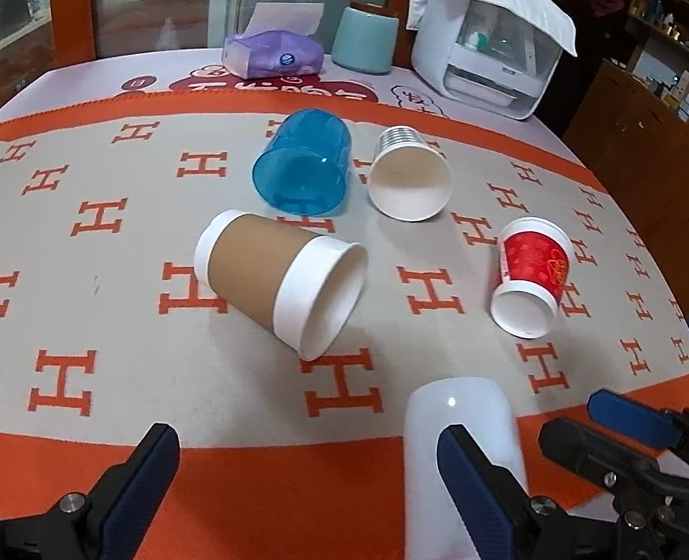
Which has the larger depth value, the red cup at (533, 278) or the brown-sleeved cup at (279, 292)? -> red cup
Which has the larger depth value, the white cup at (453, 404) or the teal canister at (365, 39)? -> teal canister
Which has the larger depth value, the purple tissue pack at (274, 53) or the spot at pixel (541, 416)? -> purple tissue pack at (274, 53)
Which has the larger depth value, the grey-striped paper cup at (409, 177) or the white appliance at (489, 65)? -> white appliance
